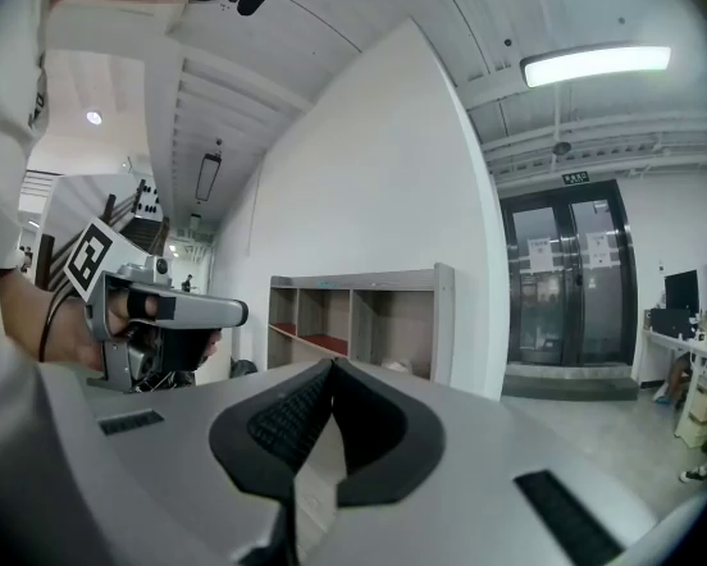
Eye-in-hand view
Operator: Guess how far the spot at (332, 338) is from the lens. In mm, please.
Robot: ~789 millimeters
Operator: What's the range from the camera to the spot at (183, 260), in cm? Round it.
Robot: ~451 centimeters
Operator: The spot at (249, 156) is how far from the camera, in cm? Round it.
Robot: ~197 centimeters
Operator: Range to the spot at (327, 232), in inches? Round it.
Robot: ~36 inches
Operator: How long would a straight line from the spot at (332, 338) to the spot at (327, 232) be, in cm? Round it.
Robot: ~49 centimeters
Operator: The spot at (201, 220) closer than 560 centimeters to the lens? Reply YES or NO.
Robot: YES
